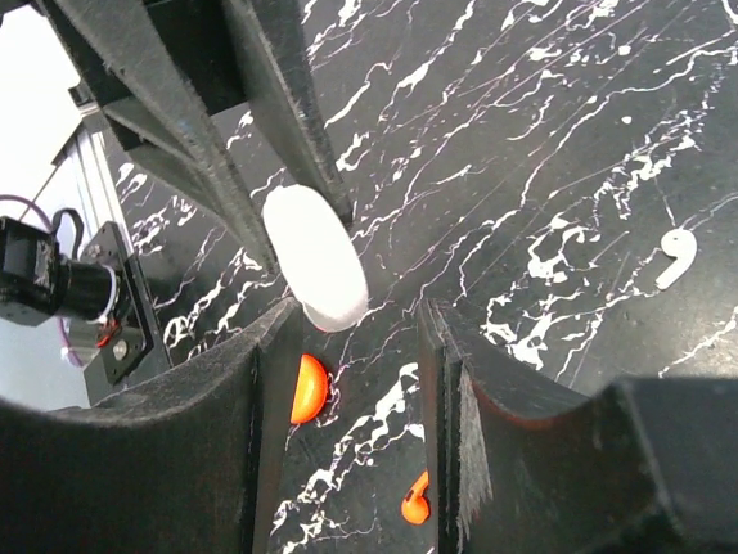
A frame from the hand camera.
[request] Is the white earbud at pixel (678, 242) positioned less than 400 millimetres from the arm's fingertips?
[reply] yes
